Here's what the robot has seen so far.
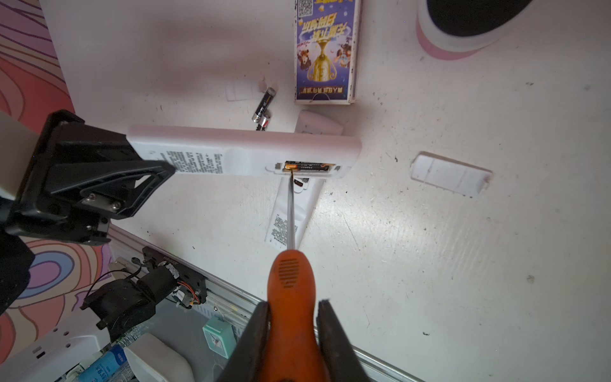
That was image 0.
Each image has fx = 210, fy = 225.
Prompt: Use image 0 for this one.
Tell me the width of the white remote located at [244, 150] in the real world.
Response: 1.5 inches

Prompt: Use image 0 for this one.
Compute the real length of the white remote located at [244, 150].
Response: 6.7 inches

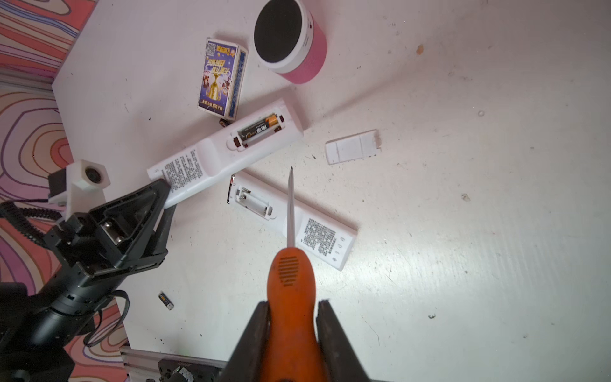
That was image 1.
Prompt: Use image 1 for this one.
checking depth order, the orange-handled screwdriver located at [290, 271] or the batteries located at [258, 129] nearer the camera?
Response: The orange-handled screwdriver

